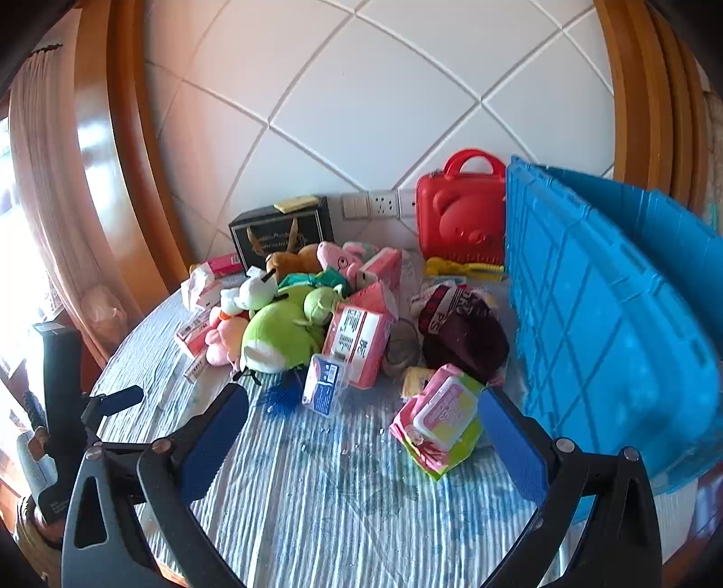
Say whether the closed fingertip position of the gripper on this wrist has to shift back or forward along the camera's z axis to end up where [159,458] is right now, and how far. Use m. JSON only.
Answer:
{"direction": "back", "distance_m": 0.075}

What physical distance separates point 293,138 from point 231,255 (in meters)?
0.416

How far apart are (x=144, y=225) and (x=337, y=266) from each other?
0.807m

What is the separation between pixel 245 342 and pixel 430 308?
0.322 meters

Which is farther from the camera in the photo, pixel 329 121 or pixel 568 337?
pixel 329 121

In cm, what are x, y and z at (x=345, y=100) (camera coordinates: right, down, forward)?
(-4.1, -55.1, 59.6)

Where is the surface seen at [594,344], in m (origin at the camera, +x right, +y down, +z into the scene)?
(0.155, 0.025, 0.135)

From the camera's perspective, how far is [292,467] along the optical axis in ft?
1.102

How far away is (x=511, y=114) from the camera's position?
0.531 metres

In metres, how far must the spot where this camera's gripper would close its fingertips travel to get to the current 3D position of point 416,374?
0.307

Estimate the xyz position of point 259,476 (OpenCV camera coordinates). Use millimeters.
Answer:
(-143, 241, 324)

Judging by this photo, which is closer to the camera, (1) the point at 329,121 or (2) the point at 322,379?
(2) the point at 322,379

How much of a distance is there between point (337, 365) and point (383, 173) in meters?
0.567

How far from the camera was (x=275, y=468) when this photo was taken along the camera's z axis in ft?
1.098

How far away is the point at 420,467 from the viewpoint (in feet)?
0.955

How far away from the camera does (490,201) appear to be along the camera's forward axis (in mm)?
542

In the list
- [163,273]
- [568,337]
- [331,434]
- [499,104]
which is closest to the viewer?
[568,337]

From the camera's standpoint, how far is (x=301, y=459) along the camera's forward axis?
34.6cm

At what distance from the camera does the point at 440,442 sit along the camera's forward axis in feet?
1.002

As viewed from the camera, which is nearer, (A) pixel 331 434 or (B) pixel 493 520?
(B) pixel 493 520

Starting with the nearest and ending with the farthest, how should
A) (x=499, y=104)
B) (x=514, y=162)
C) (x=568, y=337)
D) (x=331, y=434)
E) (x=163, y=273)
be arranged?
(x=568, y=337) → (x=331, y=434) → (x=514, y=162) → (x=499, y=104) → (x=163, y=273)

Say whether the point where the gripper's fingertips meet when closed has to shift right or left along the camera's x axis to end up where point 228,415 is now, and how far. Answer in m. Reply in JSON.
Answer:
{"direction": "left", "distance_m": 0.048}

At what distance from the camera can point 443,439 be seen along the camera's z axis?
0.308 m

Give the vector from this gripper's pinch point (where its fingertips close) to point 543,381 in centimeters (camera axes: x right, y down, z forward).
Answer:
(18.0, 3.8, 9.6)

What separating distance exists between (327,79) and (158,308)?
876 millimetres

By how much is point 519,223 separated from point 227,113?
852mm

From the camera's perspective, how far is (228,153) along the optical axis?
0.721 m
